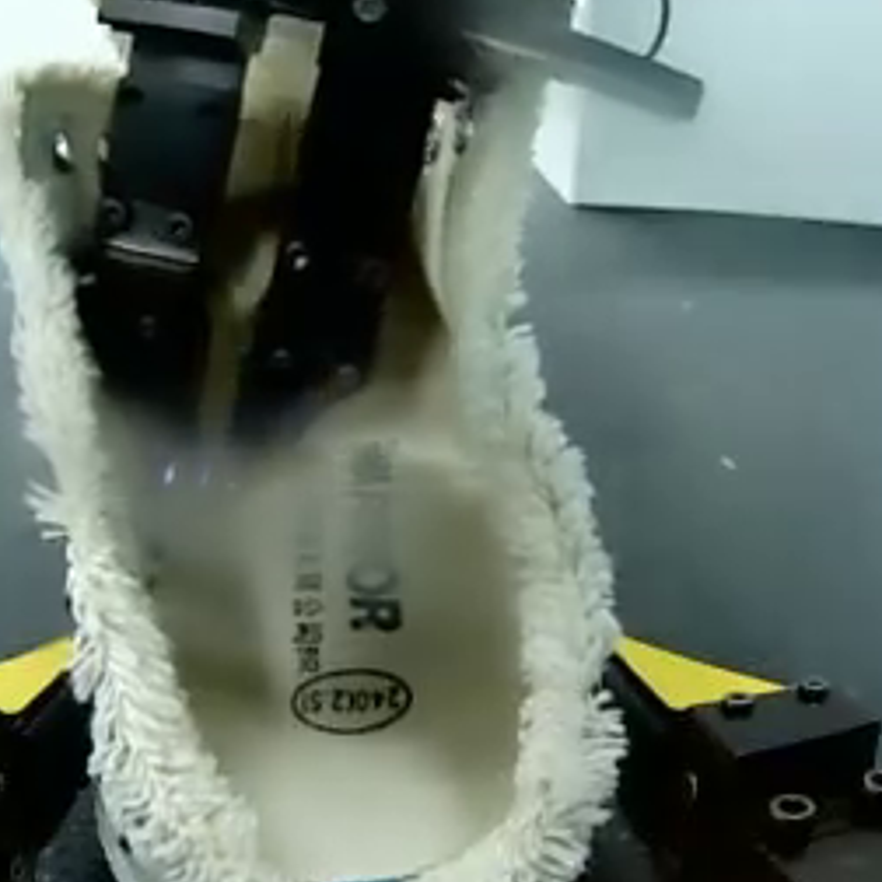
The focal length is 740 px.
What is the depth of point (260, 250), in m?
0.127
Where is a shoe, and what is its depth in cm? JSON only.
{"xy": [348, 715], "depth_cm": 9.7}
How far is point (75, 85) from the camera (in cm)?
11.7
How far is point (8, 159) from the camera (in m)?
0.109
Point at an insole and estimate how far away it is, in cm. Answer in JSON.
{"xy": [355, 610], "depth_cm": 11.0}
